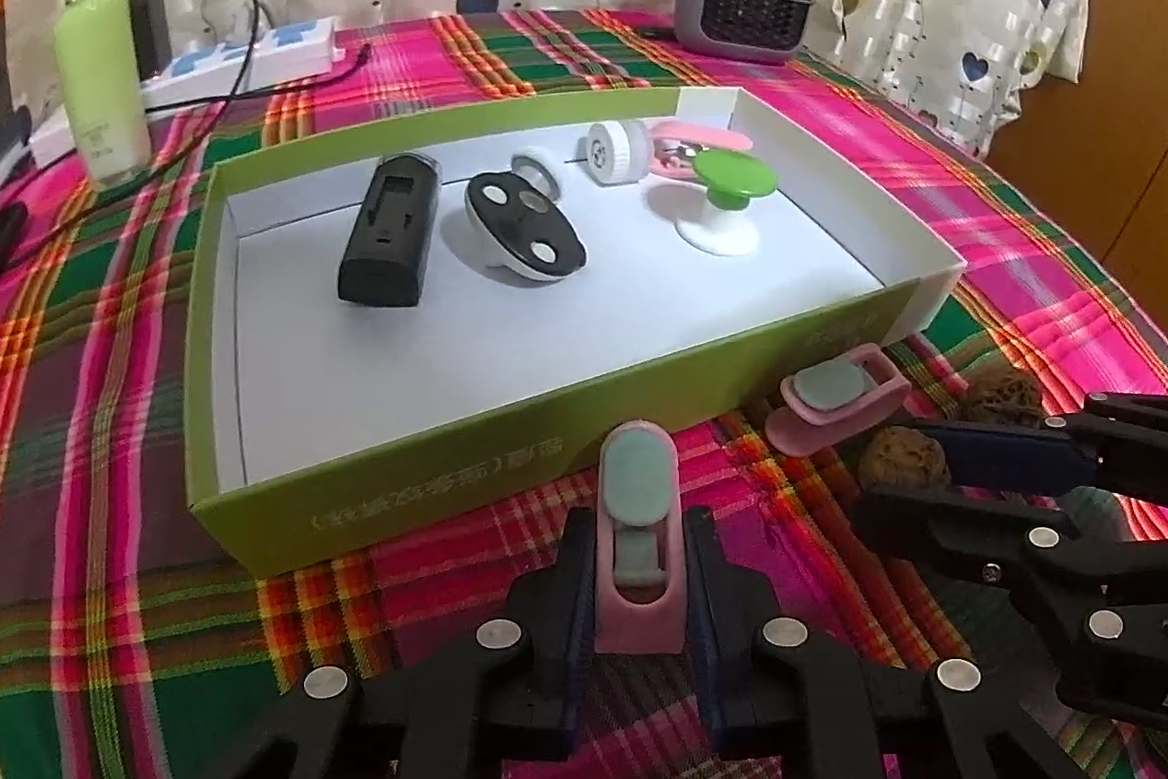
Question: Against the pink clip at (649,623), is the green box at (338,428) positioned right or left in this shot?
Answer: Left.

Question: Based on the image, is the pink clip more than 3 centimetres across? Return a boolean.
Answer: False

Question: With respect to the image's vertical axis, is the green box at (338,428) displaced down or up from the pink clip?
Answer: Up.

